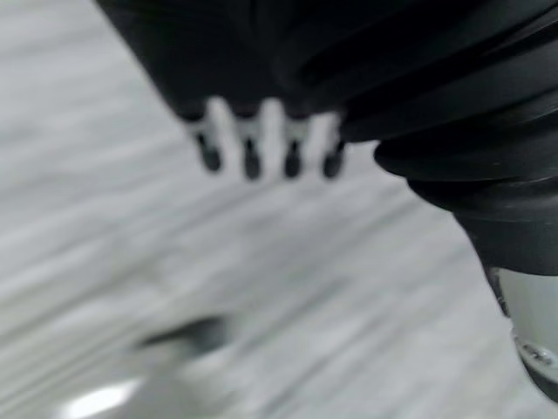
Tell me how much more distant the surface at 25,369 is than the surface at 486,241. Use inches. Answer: by 14.0 inches
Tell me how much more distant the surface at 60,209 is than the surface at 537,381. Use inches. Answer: by 15.0 inches
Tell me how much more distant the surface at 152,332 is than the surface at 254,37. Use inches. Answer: by 19.7 inches
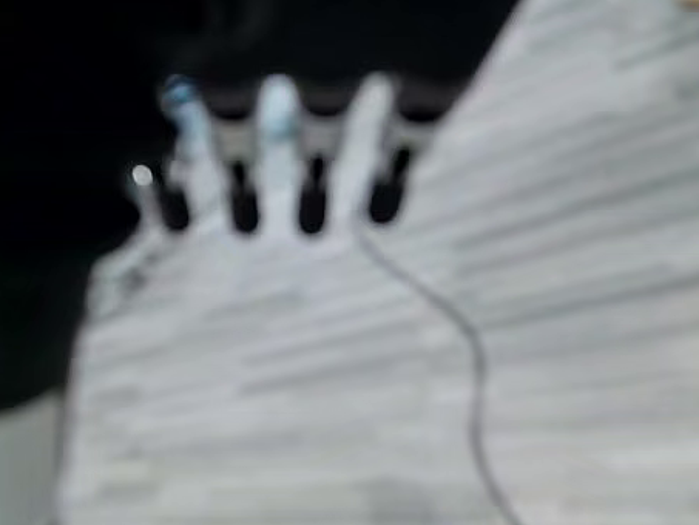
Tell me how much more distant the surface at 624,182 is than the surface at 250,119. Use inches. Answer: by 24.6 inches
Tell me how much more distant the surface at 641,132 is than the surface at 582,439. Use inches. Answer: by 7.3 inches
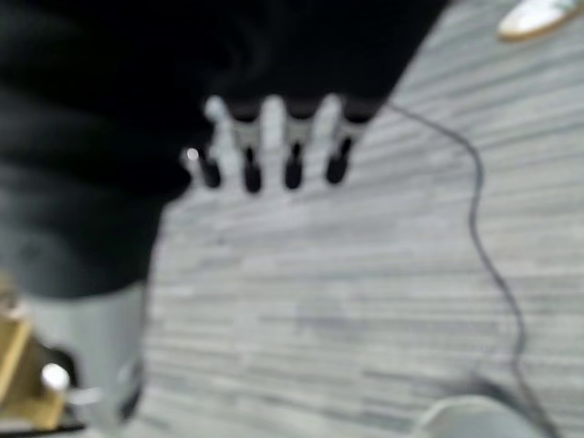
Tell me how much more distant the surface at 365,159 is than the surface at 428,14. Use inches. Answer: by 27.0 inches
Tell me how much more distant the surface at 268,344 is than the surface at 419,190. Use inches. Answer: by 4.3 inches
